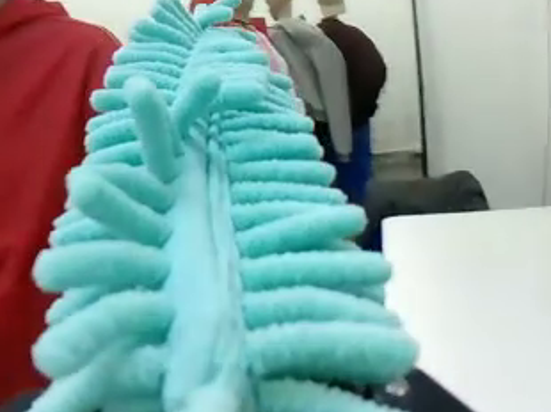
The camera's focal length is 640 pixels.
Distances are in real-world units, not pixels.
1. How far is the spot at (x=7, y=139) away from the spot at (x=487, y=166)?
3.25 m
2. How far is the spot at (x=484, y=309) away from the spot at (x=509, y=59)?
2.62 m
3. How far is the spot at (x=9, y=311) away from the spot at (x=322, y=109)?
2.69 m
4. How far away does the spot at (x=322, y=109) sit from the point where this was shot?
3.22 m
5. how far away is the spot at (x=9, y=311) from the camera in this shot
0.66 m
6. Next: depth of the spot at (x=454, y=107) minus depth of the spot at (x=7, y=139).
2.85 m
